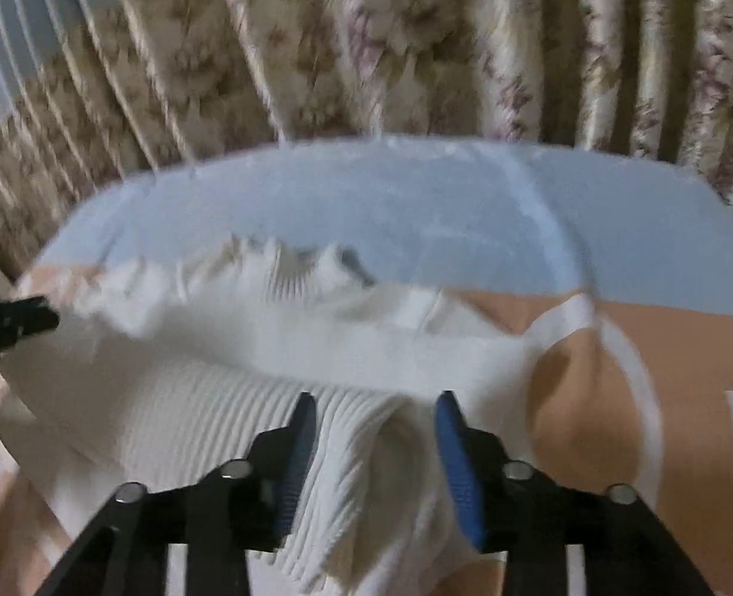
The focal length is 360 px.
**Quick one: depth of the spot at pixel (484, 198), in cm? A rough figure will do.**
The spot at pixel (484, 198) appears at a camera distance of 30 cm.

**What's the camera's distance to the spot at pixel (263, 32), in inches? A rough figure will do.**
The distance between the lens and the spot at pixel (263, 32) is 19 in.

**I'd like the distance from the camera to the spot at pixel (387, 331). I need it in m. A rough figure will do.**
The estimated depth of the spot at pixel (387, 331) from the camera is 0.20 m.

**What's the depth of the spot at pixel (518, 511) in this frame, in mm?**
The z-distance from the camera to the spot at pixel (518, 511) is 61 mm.

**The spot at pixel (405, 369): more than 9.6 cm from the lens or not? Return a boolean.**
True

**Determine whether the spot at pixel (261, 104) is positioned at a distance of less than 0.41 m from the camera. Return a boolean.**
False

